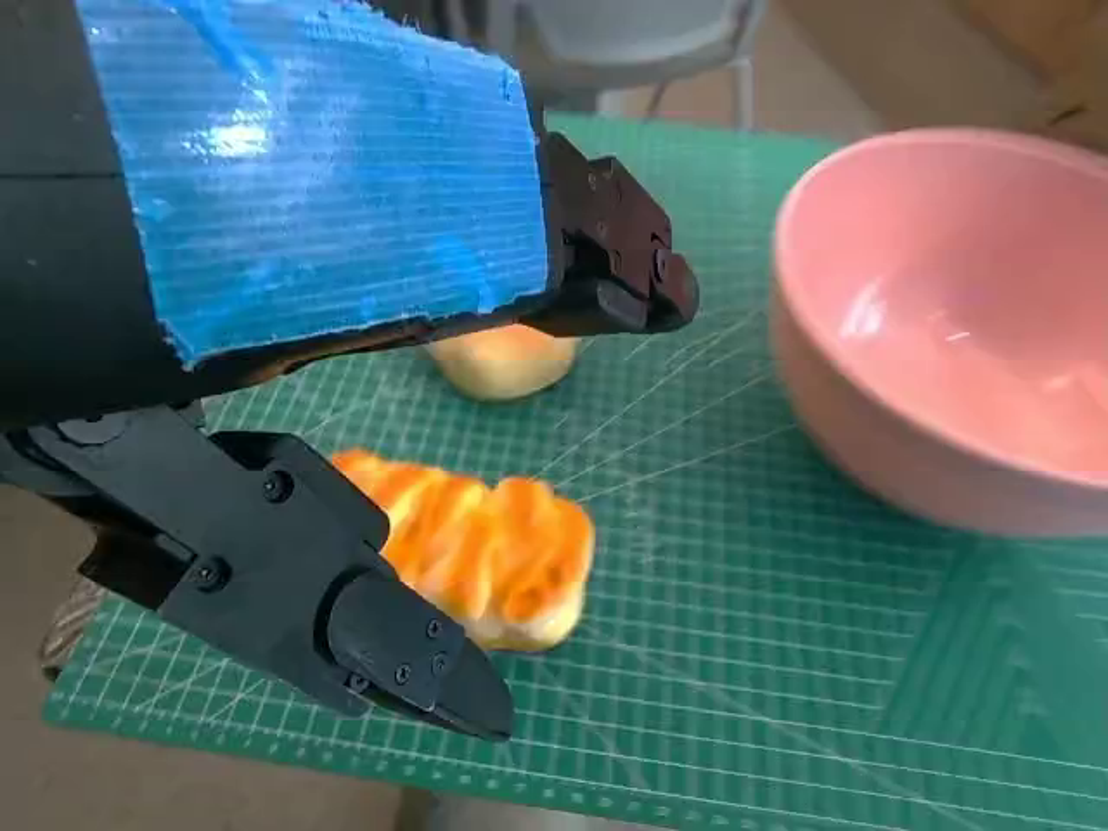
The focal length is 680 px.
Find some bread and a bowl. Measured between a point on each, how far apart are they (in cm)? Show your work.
Bread: at (509, 362), depth: about 30.9 cm
Bowl: at (940, 312), depth: about 33.6 cm
Difference across the image: about 21.5 cm
Depth difference = 33.6 - 30.9 = 2.7 cm
Straight-line distance = sqrt(difference across the image^2 + depth difference^2) = sqrt(21.5^2 + 2.7^2) = 21.7 cm
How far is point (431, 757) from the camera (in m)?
0.24
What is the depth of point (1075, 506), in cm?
21.2
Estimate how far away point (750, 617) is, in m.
0.27
